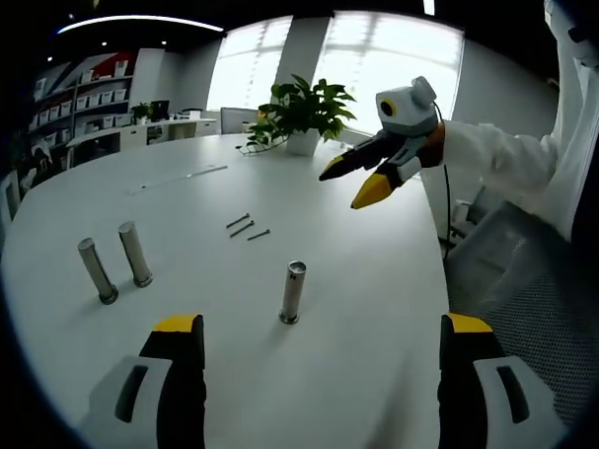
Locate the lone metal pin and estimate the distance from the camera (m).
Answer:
[292, 293], 0.158 m

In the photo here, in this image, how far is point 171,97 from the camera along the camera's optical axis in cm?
378.6

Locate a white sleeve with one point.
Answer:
(502,159)

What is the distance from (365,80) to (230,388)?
8.985ft

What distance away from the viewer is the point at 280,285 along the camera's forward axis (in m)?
0.21

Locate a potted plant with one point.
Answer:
(300, 109)

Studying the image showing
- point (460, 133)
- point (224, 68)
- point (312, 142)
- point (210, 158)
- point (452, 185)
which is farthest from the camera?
point (224, 68)

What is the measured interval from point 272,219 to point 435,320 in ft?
0.91

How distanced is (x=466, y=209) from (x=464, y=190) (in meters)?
0.46

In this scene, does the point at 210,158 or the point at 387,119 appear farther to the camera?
the point at 210,158

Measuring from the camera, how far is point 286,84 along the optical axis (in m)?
0.73

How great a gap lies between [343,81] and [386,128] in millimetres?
2486

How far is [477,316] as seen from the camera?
177 mm

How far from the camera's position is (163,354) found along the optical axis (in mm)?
60

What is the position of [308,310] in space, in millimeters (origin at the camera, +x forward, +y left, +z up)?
(191, -8, -84)

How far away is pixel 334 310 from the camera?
0.640 feet

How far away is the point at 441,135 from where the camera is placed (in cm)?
21.7

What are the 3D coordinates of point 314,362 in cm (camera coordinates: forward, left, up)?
(14.2, -1.0, -11.2)

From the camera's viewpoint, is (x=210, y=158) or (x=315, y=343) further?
(x=210, y=158)

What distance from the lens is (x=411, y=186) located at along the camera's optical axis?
814 millimetres
